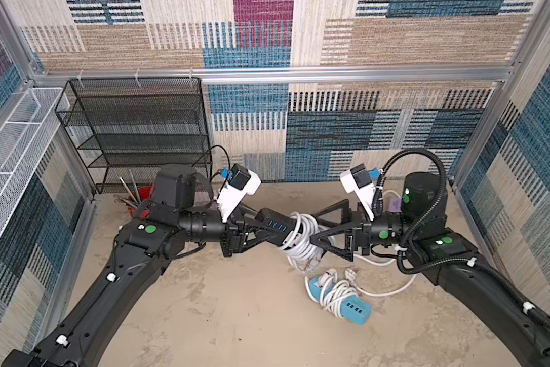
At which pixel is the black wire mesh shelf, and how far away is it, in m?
(115, 125), 1.102 m
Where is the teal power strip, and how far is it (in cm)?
(354, 310), 88.9 cm
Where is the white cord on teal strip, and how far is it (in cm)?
(327, 290), 91.5 cm
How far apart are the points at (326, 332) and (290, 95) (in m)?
0.62
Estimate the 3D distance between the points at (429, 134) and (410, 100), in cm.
14.2
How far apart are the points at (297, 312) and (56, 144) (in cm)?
80.7
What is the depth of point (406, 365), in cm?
87.2
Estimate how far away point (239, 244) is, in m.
0.65
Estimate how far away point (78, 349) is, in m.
0.44
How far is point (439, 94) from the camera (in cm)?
103.7
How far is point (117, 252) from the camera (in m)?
0.53
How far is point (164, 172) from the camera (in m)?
0.59
